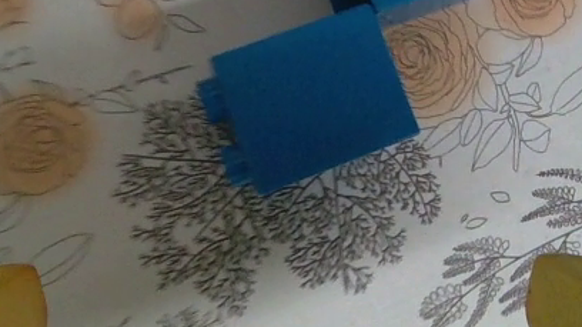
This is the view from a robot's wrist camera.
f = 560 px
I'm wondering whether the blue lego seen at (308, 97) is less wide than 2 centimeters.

No.

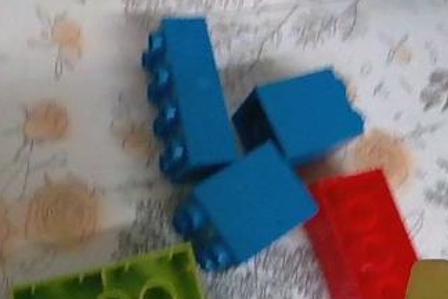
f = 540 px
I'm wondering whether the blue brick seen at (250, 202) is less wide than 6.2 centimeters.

Yes.

